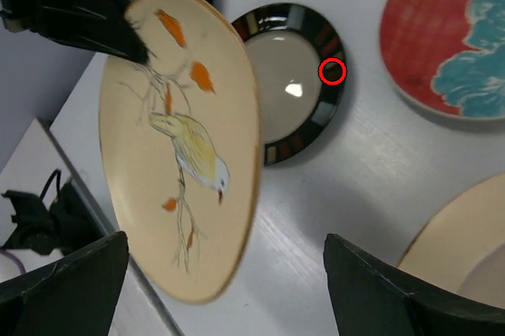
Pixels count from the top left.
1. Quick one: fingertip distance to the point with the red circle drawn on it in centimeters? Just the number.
34.7
